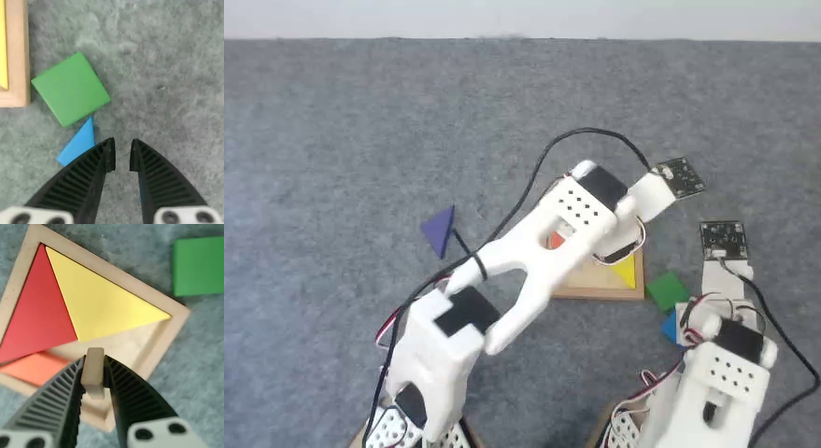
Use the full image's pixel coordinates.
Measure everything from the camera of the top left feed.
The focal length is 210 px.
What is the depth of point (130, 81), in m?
0.14
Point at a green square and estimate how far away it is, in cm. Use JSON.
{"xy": [71, 88], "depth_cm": 13.1}
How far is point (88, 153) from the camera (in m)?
0.11
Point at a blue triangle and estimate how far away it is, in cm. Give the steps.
Location: (78, 142)
Endpoints: (63, 166), (93, 130)
Apparent size = √((93 − 63)² + (166 − 130)²) = 47 px
Real size ≈ 3.0 cm
Distance = focal length × real size ÷ apparent size = 210 × 3.0 ÷ 47 = 13.4 cm
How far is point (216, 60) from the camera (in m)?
0.15
